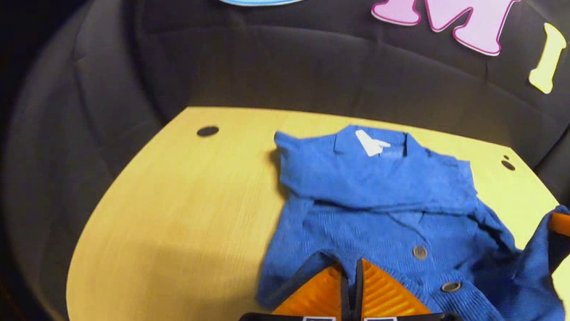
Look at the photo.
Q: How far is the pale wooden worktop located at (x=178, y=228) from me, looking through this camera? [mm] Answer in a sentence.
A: The distance between the lens and the pale wooden worktop located at (x=178, y=228) is 315 mm.
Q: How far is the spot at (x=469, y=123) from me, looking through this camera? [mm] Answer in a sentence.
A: The distance between the lens and the spot at (x=469, y=123) is 510 mm.
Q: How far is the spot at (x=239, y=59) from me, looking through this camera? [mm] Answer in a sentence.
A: The distance between the lens and the spot at (x=239, y=59) is 513 mm.
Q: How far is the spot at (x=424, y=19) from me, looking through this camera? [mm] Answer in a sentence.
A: The distance between the lens and the spot at (x=424, y=19) is 358 mm.
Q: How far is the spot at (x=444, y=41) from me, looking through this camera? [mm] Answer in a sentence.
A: The distance between the lens and the spot at (x=444, y=41) is 381 mm.
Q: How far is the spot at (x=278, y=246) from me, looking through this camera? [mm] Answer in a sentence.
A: The distance between the lens and the spot at (x=278, y=246) is 274 mm.
